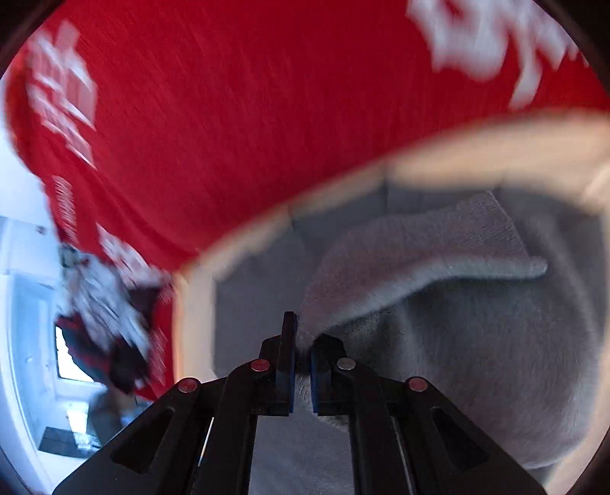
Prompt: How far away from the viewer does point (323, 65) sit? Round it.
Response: 5 inches.

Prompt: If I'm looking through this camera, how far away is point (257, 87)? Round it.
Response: 6 inches.

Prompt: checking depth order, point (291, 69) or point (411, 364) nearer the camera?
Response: Point (411, 364).

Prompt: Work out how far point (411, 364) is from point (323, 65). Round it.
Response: 8 inches.

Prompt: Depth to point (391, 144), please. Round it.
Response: 8 inches.

